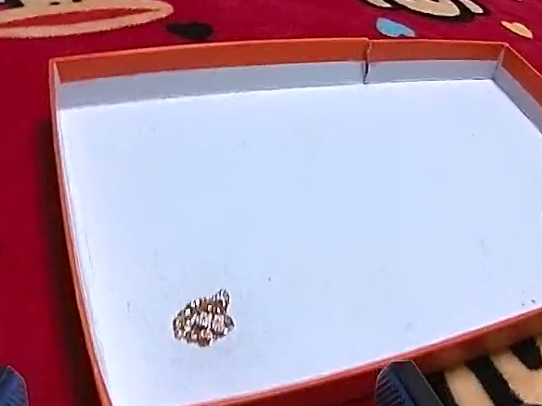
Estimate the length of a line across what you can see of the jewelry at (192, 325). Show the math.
Physical span ~ 2.1 cm
Endpoints: (173, 333), (227, 313)
Span in pixels = sqrt((227 - 173)**2 + (333 - 313)**2) = 58 px
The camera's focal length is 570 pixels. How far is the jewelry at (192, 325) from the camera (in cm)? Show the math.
Distance = focal length * physical span / span in pixels = 570 * 2.1 / 58 = 20.6 cm
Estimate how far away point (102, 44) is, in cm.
35.0
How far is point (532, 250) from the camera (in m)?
0.244
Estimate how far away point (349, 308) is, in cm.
21.5
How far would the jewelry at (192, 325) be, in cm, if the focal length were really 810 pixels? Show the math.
Distance = focal length * physical span / span in pixels = 810 * 2.1 / 58 = 29.3 cm
